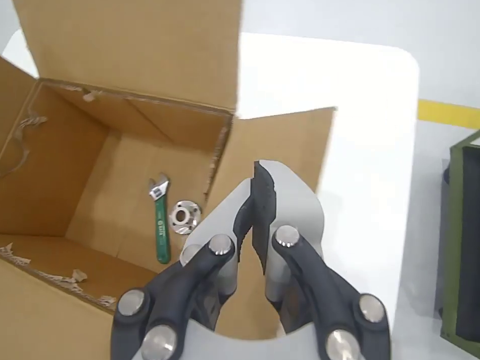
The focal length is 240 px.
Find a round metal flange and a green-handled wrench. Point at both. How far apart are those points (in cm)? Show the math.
Round metal flange: pixel (183, 217), depth ≈ 41.1 cm
Green-handled wrench: pixel (160, 221), depth ≈ 40.7 cm
Gap across the image ≈ 3.7 cm
Depth gap = 41.1 - 40.7 = 0.4 cm
Total distance = √(gap across the image² + depth gap²) = √(3.7² + 0.4²) = 3.7 cm
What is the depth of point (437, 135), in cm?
98.7
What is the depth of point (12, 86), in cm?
30.5
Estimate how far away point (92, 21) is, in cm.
25.4
